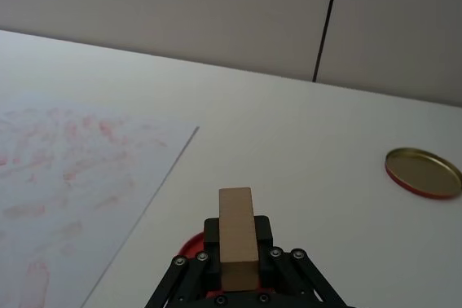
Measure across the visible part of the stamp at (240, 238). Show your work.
Physical span ≈ 1.7 cm
Edges: (218, 240), (256, 238)
Span in pixels = √((256 - 218)² + (240 - 238)²) = 38 px
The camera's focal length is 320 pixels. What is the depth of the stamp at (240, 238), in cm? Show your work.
Depth = focal length · physical span / span in pixels = 320 · 1.7 / 38 = 14.3 cm
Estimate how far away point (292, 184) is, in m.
0.276
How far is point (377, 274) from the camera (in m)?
0.211
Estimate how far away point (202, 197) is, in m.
0.257
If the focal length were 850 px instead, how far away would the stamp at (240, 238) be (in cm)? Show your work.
Depth = focal length · physical span / span in pixels = 850 · 1.7 / 38 = 38.0 cm
